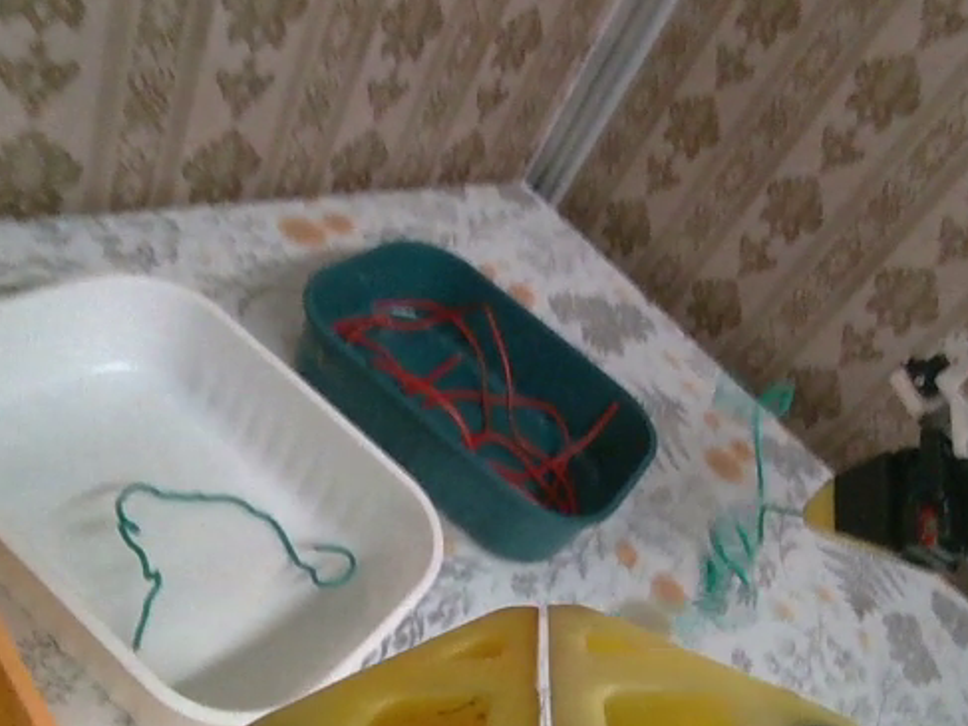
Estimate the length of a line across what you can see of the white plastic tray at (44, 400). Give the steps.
True size ~ 16.5 cm
Opposite edges: (23, 604), (275, 358)
Size in the image = sqrt((275 - 23)**2 + (604 - 358)**2) = 352 px
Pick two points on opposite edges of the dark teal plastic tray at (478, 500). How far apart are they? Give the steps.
True size ~ 25.4 cm
Opposite edges: (318, 272), (608, 514)
Size in the image = sqrt((608 - 318)**2 + (514 - 272)**2) = 378 px
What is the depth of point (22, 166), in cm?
49.3
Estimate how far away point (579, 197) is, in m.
0.936
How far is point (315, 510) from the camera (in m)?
0.436
